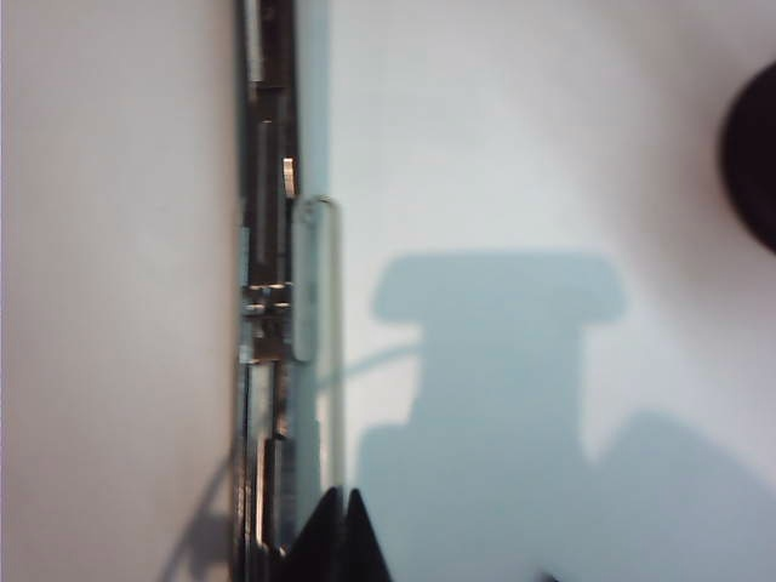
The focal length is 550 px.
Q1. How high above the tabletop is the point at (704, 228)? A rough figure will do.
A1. approximately 0 millimetres

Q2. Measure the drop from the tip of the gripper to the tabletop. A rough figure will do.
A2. approximately 95 millimetres

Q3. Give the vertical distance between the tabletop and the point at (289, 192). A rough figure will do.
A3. approximately 28 millimetres

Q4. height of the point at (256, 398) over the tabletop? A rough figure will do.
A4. approximately 29 millimetres

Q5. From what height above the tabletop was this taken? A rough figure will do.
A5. approximately 194 millimetres

